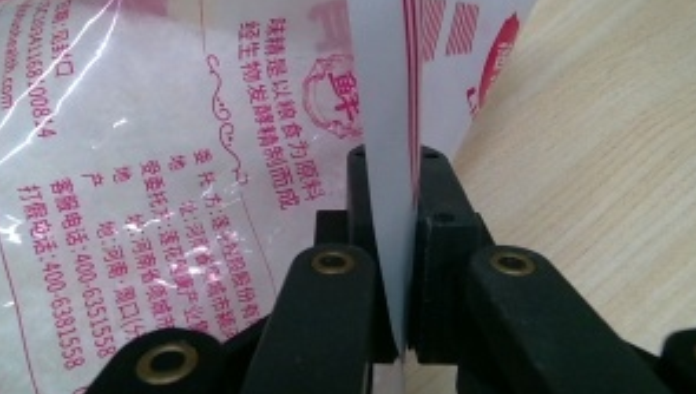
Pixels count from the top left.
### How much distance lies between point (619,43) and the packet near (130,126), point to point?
about 5.4 inches

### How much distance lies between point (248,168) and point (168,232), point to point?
about 0.7 inches

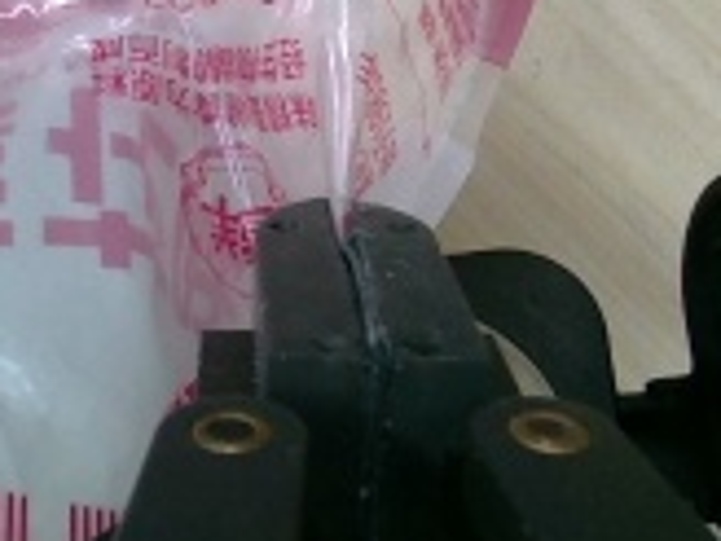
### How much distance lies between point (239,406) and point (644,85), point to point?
about 8.4 inches

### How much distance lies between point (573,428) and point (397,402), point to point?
about 0.5 inches

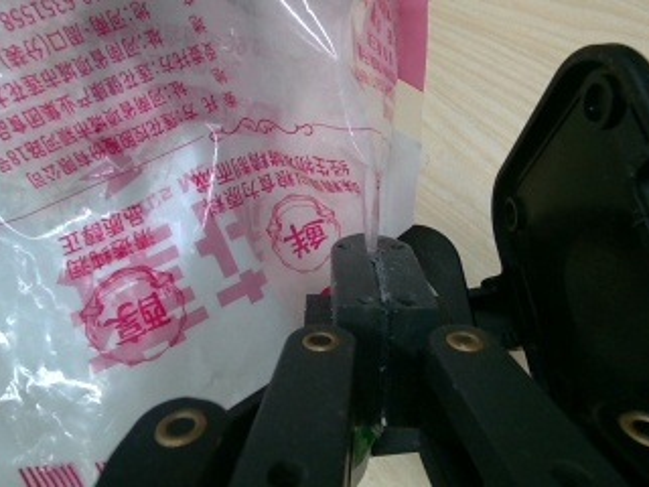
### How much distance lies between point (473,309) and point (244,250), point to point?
about 2.9 inches

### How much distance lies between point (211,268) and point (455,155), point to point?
about 6.4 inches

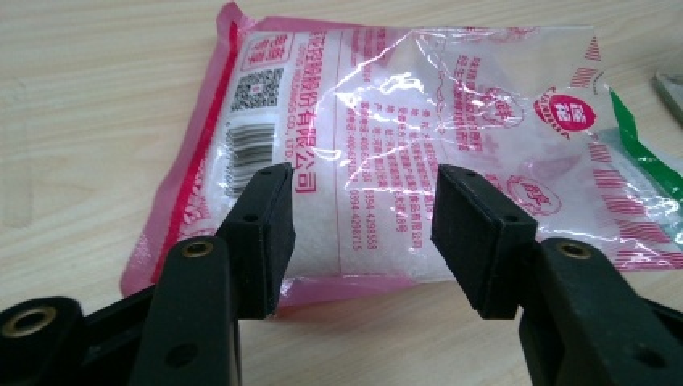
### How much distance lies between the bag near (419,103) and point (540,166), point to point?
about 2.1 inches

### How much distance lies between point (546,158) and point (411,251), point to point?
about 2.8 inches

